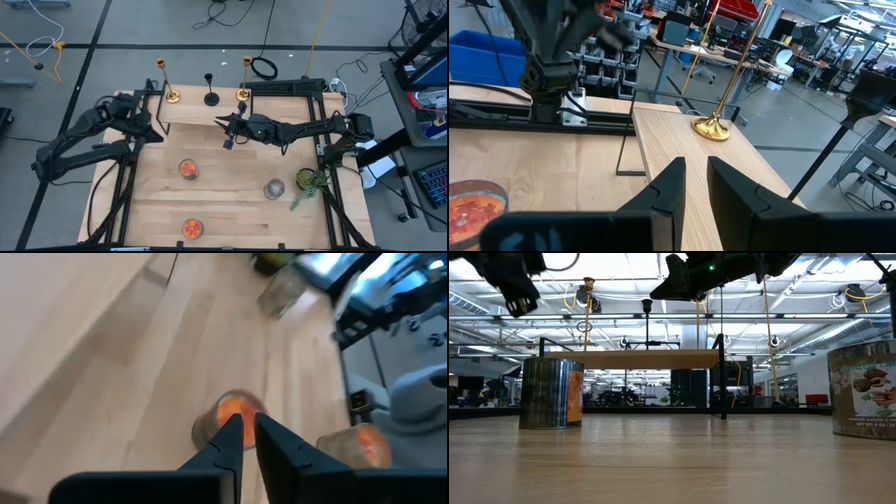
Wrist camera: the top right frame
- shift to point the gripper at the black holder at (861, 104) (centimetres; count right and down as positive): [+13, -1]
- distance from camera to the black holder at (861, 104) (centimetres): 17
